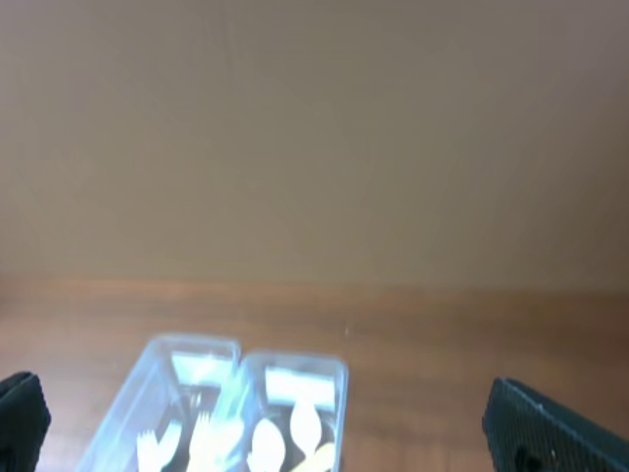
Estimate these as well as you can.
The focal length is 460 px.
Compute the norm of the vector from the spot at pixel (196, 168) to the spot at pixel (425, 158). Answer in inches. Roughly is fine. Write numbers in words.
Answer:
fourteen inches
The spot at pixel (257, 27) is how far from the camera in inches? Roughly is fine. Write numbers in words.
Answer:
twenty-three inches
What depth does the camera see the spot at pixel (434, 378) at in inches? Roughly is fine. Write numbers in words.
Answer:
twenty-five inches
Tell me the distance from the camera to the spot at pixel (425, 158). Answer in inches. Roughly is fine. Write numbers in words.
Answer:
twenty-six inches
